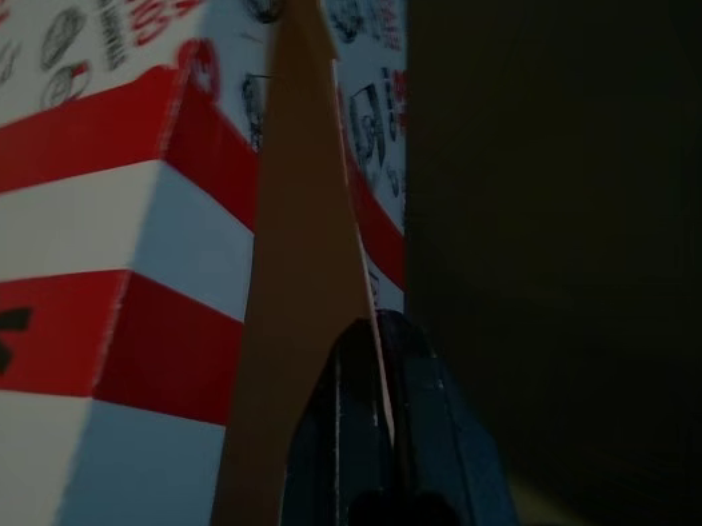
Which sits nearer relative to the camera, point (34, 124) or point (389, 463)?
point (389, 463)

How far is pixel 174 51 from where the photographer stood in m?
0.090

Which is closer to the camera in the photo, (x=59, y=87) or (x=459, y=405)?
(x=459, y=405)

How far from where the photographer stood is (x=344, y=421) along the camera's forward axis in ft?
0.252

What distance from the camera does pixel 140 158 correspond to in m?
0.085

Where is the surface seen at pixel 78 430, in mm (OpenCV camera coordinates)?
(-37, 23, 72)

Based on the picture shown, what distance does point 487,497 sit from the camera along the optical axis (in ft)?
0.215

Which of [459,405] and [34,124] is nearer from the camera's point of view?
[459,405]

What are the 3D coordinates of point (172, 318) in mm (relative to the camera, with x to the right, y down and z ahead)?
(-28, 8, 82)

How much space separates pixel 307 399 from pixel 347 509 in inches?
1.00

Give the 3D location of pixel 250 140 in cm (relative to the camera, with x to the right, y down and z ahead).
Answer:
(-1.9, -2.2, 9.7)

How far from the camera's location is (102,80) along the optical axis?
99 millimetres

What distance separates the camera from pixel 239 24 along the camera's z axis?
96mm

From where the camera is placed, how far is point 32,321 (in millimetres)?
85

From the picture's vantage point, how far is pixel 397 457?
0.072 m

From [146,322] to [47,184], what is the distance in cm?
3.9

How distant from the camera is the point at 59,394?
0.076 m

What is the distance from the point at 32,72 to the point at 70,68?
15 mm

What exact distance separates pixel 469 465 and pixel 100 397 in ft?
0.163

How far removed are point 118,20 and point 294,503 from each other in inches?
3.67

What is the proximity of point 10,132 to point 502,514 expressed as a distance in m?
0.117
